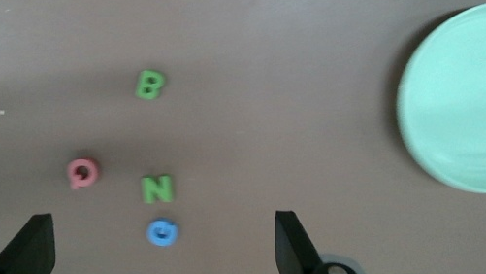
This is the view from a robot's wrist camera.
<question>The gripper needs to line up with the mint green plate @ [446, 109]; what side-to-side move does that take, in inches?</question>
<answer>11.5 in right</answer>
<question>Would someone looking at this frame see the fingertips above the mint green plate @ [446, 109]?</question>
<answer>no</answer>
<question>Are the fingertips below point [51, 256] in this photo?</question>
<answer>no</answer>
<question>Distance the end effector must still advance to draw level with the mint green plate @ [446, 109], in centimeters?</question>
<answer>around 24.0 cm</answer>
